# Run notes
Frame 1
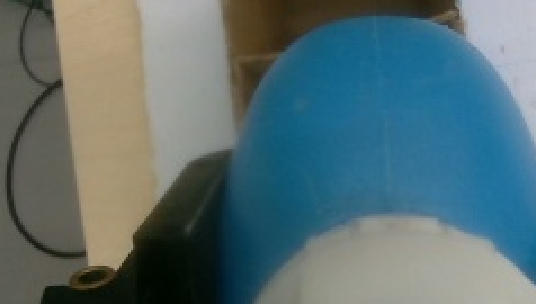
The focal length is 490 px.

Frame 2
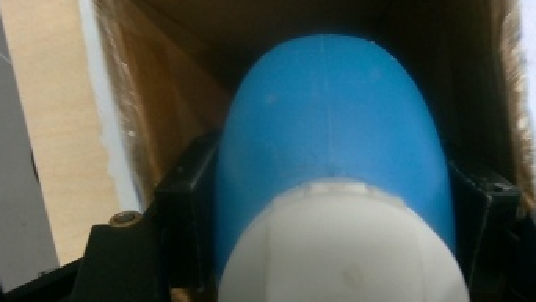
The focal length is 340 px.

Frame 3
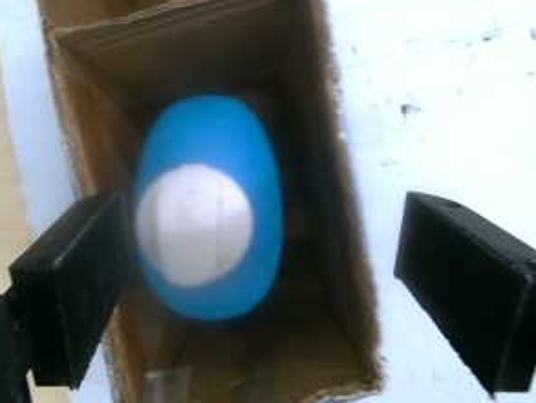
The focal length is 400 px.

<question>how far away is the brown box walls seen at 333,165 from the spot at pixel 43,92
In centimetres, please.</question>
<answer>Looks like 26.9 centimetres.</answer>
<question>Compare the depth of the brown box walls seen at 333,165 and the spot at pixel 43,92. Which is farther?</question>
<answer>Looks like the spot at pixel 43,92.</answer>
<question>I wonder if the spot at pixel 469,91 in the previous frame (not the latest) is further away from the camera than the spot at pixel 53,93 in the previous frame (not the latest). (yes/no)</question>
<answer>no</answer>
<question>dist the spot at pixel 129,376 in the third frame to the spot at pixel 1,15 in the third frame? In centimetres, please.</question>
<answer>roughly 31.8 centimetres</answer>
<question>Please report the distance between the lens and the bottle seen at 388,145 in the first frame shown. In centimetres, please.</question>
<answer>I'd estimate 7.2 centimetres.</answer>
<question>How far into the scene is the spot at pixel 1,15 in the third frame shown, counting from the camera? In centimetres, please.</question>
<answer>I'd estimate 30.1 centimetres.</answer>
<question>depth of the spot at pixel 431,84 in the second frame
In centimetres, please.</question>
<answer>It's roughly 12.1 centimetres from the lens.</answer>
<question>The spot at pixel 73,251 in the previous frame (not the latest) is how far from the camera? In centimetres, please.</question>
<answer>Close to 30.6 centimetres.</answer>
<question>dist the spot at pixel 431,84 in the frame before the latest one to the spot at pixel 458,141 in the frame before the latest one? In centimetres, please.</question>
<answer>Roughly 3.8 centimetres.</answer>
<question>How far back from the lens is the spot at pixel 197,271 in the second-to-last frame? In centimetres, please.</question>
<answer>7.8 centimetres or so.</answer>
